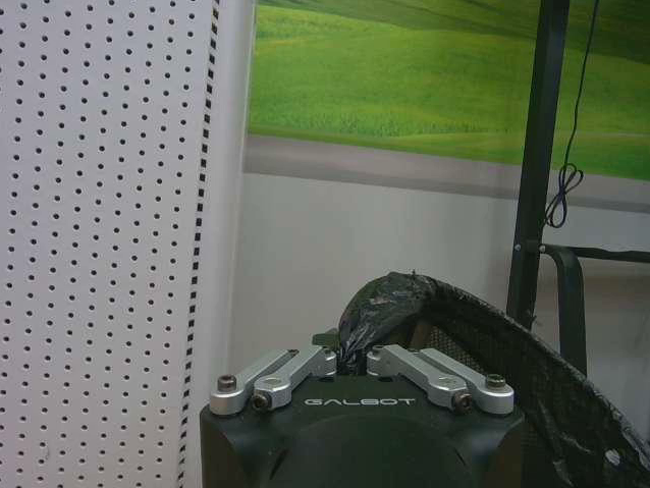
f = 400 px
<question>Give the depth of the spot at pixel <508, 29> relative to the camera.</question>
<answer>973 mm.</answer>
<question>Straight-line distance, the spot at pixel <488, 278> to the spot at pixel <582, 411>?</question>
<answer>752 mm.</answer>
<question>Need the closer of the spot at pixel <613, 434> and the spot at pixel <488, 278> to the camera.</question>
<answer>The spot at pixel <613, 434>.</answer>
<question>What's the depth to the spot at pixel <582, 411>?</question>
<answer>281 mm.</answer>
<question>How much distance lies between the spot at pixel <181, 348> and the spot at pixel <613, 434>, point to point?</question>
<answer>352 mm.</answer>
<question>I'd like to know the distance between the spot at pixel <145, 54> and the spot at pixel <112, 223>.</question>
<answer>157 mm.</answer>
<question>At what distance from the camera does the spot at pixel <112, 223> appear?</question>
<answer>366 mm.</answer>
